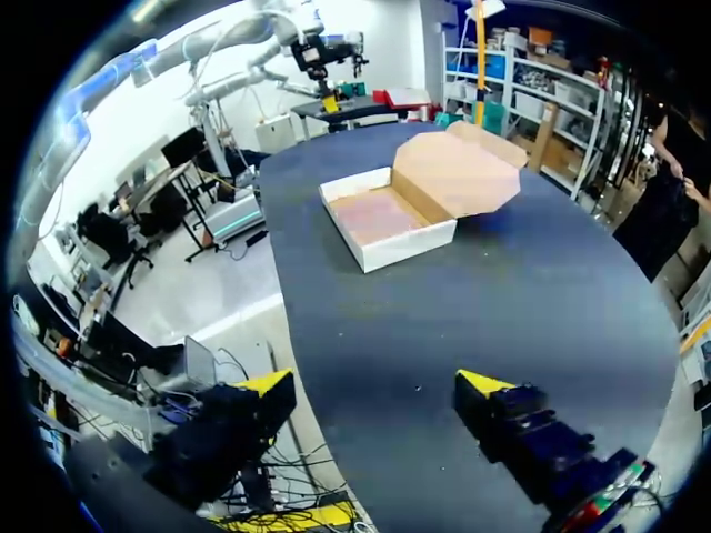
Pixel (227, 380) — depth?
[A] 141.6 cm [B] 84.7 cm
[B]
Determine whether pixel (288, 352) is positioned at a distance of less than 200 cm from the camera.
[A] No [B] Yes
[B]
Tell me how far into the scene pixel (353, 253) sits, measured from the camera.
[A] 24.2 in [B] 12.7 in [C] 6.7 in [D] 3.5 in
[B]
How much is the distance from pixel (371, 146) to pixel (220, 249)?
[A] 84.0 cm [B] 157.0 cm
[B]
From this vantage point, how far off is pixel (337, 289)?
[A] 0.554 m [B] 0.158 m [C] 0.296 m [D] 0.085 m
[C]
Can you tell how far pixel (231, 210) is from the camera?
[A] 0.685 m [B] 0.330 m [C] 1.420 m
[C]
